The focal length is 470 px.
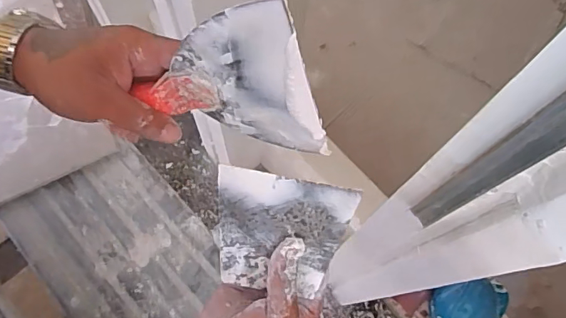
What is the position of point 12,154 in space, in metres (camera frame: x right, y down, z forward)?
(-0.394, -0.006, 0.687)

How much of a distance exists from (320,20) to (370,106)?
682mm

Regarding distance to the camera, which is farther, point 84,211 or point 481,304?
point 481,304

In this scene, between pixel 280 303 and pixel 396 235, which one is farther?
pixel 396 235

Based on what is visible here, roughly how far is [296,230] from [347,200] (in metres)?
0.045

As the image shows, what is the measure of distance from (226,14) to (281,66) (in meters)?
0.046

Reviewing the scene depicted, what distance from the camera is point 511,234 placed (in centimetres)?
60.4

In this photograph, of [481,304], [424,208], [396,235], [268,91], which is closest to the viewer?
[268,91]

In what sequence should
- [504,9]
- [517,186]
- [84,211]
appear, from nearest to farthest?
[517,186] < [84,211] < [504,9]

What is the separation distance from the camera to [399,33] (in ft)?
8.025

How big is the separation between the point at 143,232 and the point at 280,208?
358 mm

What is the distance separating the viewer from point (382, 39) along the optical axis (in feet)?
8.057

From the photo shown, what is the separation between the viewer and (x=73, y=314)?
1.986ft

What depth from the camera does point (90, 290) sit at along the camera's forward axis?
61.4cm

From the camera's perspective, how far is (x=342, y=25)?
2.528 m

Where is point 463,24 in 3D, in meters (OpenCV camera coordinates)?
(0.900, -0.672, 2.367)

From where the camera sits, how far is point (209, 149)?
7.841 ft

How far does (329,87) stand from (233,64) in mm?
2198

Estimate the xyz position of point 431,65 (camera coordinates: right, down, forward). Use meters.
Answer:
(0.729, -0.461, 2.337)

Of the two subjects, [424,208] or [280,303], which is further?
[424,208]

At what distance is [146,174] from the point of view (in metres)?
0.675

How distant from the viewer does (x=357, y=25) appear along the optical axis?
251.5cm

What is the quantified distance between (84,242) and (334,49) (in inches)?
80.43
